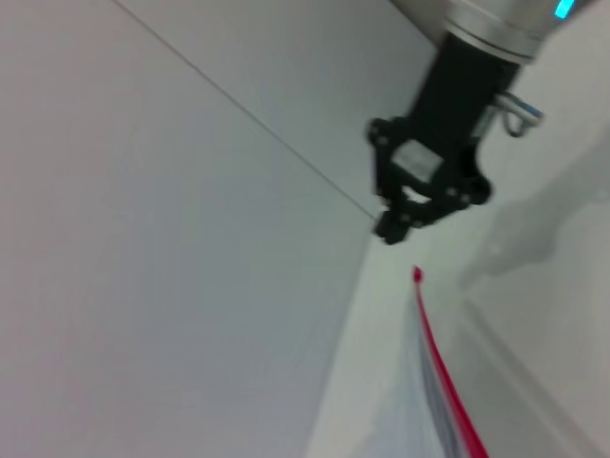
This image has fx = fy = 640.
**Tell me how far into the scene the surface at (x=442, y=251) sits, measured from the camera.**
560 mm

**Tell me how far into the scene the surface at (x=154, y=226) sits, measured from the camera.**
522 mm

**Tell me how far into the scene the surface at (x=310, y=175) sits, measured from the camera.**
659 mm

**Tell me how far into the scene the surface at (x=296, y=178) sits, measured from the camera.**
644 mm

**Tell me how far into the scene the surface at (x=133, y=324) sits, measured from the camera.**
483 mm

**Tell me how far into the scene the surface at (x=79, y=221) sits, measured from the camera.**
483 mm

